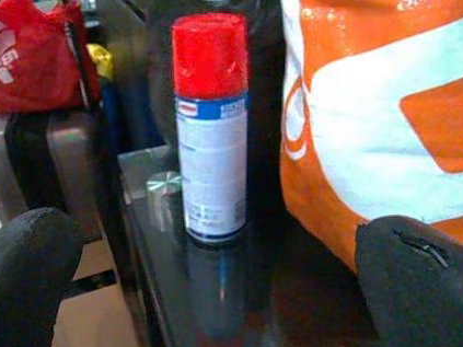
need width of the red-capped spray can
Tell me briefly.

Something like 5.8 centimeters.

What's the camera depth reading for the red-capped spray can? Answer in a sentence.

The red-capped spray can sits about 35.3 centimeters away.

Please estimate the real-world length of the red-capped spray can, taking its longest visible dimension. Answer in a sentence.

It's about 20.2 centimeters long.

